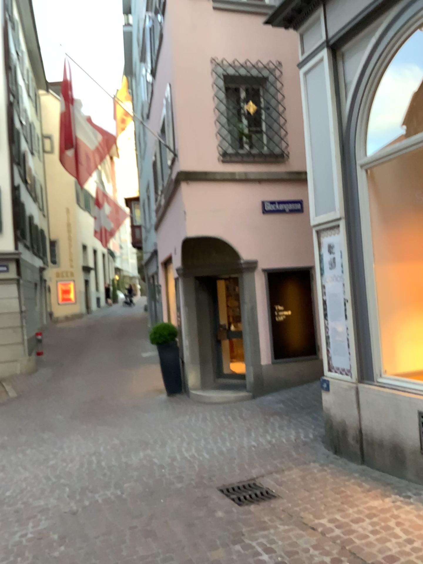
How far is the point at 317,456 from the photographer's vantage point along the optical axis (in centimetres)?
486

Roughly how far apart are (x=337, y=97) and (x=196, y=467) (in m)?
4.06

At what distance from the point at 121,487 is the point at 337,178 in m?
3.69

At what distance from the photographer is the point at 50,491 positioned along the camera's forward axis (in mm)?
4574

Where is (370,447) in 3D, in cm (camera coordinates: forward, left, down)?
(436, -147, 158)

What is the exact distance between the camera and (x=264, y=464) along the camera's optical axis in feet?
15.6

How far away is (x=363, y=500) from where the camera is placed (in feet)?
12.2

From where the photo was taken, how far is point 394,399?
4082 mm

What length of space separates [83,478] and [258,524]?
7.03ft

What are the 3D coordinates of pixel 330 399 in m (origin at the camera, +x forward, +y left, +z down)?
(4.75, -1.21, 1.24)

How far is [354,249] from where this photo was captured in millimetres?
4570

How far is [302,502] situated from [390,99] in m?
3.68

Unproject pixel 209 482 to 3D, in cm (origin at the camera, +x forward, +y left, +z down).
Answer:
(439, 1, 192)

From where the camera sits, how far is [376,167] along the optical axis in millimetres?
4621

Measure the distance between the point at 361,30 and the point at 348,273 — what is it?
225cm

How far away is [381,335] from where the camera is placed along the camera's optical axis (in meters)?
4.51

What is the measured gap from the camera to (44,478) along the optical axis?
16.2 ft
